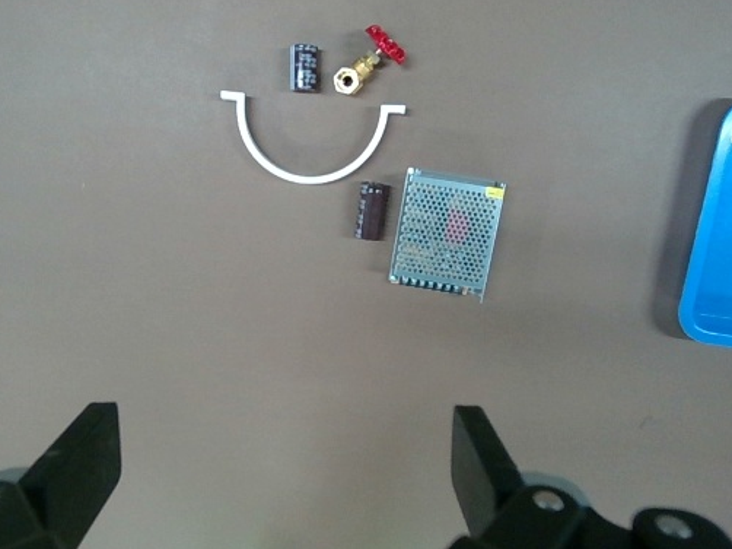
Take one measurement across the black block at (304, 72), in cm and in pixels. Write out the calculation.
Real size ≈ 4.9 cm
Edge pixels: (304, 44), (304, 92)
Size in the image = 92 − 44 = 48 px
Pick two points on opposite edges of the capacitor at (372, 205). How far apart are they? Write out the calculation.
Real size ≈ 6.2 cm
Edge pixels: (368, 240), (375, 183)
Size in the image = √((375 − 368)² + (240 − 183)²) = 57 px
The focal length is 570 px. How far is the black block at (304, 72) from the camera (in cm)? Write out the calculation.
Depth = focal length × real size / size in the image = 570 × 4.9 / 48 = 58.2 cm
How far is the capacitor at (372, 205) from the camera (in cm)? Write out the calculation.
Depth = focal length × real size / size in the image = 570 × 6.2 / 57 = 62.0 cm
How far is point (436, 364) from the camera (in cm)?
65.6
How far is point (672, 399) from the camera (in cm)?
64.5
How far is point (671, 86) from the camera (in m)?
0.596
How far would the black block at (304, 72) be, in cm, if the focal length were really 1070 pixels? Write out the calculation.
Depth = focal length × real size / size in the image = 1070 × 4.9 / 48 = 109.2 cm
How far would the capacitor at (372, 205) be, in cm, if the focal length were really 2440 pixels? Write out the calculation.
Depth = focal length × real size / size in the image = 2440 × 6.2 / 57 = 265.4 cm
